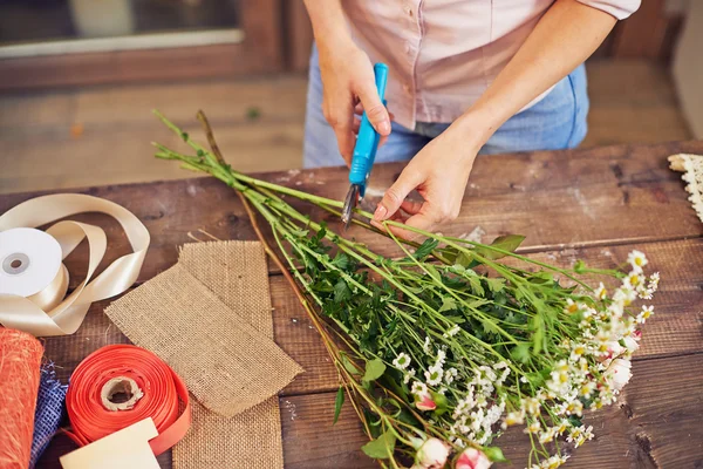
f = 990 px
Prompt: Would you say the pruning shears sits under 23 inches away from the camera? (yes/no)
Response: no

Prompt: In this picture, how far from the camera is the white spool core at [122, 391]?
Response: 38.5 inches

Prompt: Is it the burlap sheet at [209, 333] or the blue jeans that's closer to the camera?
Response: the burlap sheet

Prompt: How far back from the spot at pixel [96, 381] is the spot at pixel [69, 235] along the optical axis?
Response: 5.8 inches

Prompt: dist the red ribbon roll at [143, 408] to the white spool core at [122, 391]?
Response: 1.6 inches

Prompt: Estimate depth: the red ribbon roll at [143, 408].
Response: 37.4 inches

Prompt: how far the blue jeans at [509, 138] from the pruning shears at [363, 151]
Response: 10.8 inches

